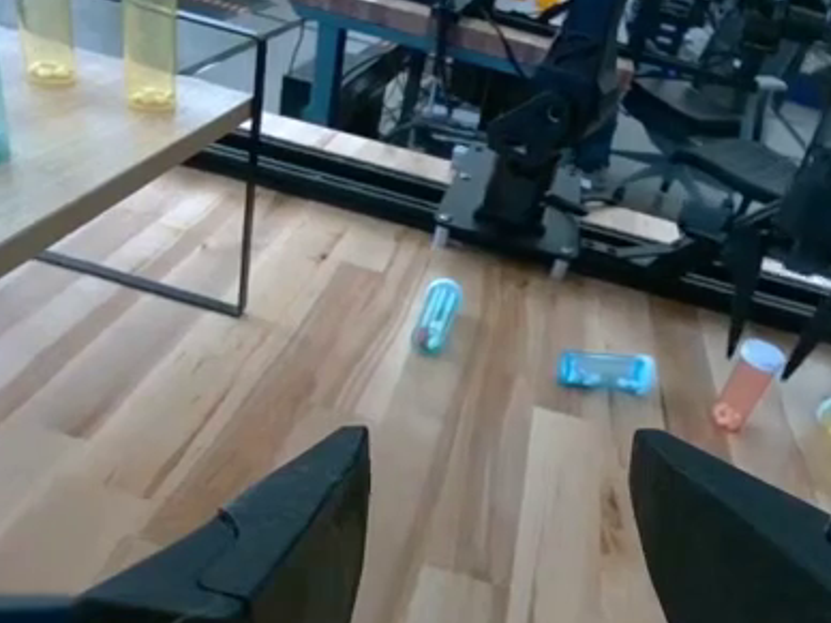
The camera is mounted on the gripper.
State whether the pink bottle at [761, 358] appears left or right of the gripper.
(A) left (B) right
B
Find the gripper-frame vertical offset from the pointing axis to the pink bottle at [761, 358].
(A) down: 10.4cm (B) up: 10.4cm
A
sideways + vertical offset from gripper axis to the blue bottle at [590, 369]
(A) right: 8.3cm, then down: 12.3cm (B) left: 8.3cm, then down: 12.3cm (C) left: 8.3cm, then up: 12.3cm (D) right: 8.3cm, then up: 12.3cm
A
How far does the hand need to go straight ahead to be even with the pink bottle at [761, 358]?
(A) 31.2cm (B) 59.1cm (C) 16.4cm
A
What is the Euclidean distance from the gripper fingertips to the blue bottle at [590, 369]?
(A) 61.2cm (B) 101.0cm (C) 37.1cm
C
